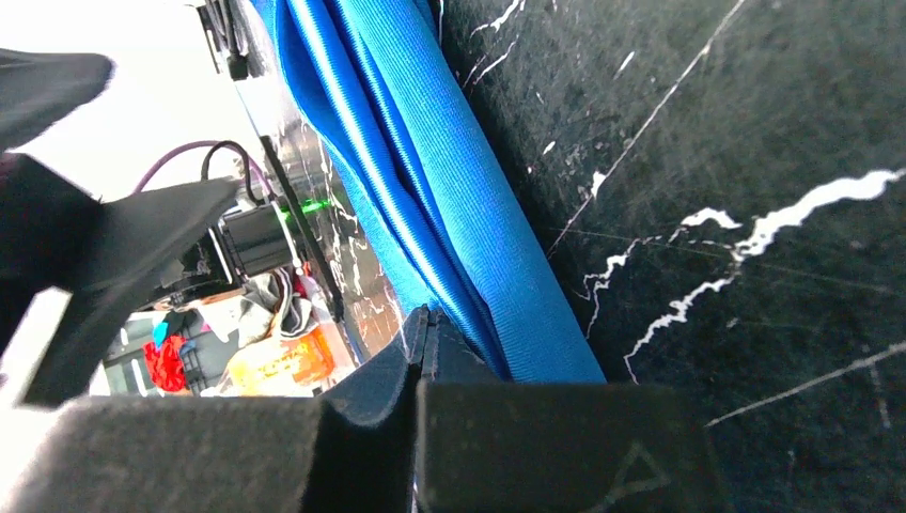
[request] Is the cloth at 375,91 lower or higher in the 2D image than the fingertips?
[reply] The cloth at 375,91 is higher in the 2D image.
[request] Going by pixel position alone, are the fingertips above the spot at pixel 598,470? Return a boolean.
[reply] True.
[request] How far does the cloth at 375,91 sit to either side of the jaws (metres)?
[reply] Maybe 0.01 m left.
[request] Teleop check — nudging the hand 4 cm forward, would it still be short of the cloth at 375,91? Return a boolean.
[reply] False
